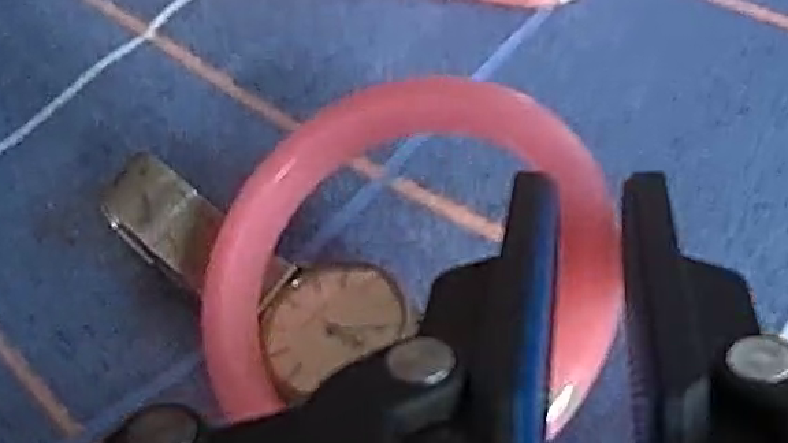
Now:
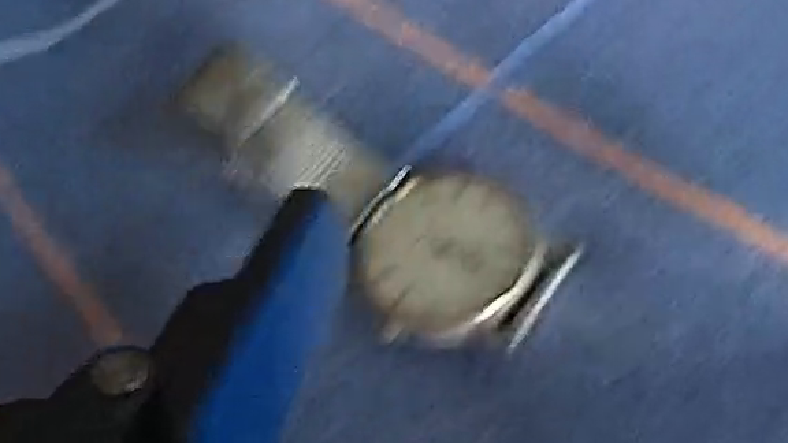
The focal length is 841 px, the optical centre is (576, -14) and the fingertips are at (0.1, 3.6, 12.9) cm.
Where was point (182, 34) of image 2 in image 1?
[107, 143]
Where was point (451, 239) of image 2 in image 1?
[338, 321]
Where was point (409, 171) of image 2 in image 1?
[306, 260]
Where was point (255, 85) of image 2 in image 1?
[162, 191]
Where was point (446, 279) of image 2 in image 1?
[332, 356]
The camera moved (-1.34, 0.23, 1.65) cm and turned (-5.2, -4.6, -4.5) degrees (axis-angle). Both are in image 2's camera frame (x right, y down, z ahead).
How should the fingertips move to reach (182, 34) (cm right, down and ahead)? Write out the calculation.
Match in image 1: (107, 143)
Lens distortion: too large to triangulate
Depth by eye ~ 17.6 cm
Right of the camera ~ -9.0 cm
Down from the camera ~ 1.1 cm
From the fingertips = (right, down, depth) - fingertips = (-9.0, 1.1, 17.6) - (0.1, 3.6, 12.9) = (-9.1, -2.5, 4.7) cm
Between the fingers? no
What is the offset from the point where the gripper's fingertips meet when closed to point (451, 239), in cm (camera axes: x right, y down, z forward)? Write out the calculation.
Match in image 1: (338, 321)
Lens distortion: too large to triangulate
Depth by eye ~ 12.9 cm
Right of the camera = (x - centre x) * depth / focal length = (451 - 576) * 12.9 / 841 = -1.9 cm
Down from the camera = (y - centre y) * depth / focal length = (239 - (-14)) * 12.9 / 841 = 3.9 cm
From the fingertips = (right, down, depth) - fingertips = (-1.9, 3.9, 12.9) - (0.1, 3.6, 12.9) = (-2.0, 0.3, 0.0) cm
Between the fingers? maybe
